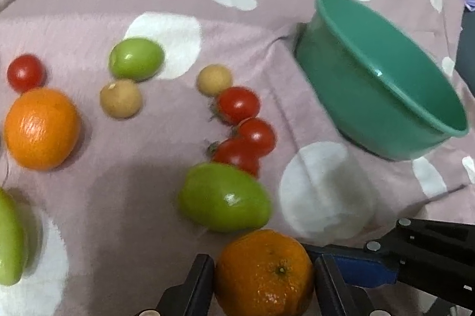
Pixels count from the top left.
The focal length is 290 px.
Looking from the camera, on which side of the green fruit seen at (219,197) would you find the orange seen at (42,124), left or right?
Left
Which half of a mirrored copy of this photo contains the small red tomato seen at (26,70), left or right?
Right
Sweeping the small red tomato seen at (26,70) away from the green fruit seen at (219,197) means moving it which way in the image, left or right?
Left
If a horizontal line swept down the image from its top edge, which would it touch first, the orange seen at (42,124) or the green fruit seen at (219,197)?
The orange
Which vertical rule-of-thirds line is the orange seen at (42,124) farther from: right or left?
Right
